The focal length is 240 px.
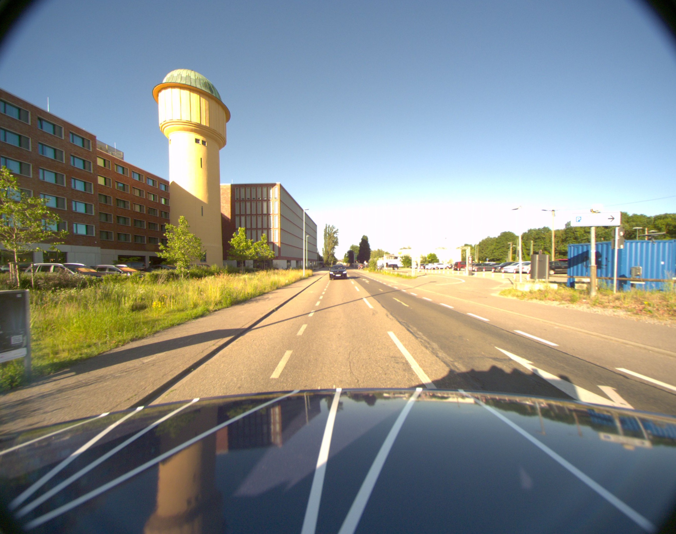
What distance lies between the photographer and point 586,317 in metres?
7.00

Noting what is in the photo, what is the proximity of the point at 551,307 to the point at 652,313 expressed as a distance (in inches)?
88.8

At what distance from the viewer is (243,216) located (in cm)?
5733

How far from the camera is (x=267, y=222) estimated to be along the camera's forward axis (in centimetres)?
5707

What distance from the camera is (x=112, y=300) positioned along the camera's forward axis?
8.89 m

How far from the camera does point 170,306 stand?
355 inches

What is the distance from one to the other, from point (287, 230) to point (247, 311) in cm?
5542

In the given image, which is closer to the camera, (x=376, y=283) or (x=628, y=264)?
(x=628, y=264)

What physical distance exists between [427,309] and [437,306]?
99 cm

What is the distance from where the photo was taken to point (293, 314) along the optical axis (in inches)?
337

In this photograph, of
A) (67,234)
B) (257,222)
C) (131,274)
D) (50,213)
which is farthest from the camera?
(257,222)

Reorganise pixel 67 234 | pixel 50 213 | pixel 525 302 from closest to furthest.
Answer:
pixel 525 302 → pixel 67 234 → pixel 50 213

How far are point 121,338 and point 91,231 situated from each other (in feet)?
140

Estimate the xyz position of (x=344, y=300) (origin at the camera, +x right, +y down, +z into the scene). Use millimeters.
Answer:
(212, 1413, 10763)

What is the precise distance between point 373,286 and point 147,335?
552 inches

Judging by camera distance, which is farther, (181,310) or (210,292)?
(210,292)

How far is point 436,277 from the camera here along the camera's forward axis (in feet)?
85.8

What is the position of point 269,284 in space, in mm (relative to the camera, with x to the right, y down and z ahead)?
(-4571, 997, 15477)

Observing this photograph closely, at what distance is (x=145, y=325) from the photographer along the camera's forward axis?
6428mm

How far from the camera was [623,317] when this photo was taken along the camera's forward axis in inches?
263

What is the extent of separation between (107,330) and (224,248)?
57407mm

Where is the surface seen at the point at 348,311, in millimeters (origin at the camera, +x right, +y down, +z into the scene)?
(344, 1527, 8694)

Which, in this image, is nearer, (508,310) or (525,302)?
(508,310)
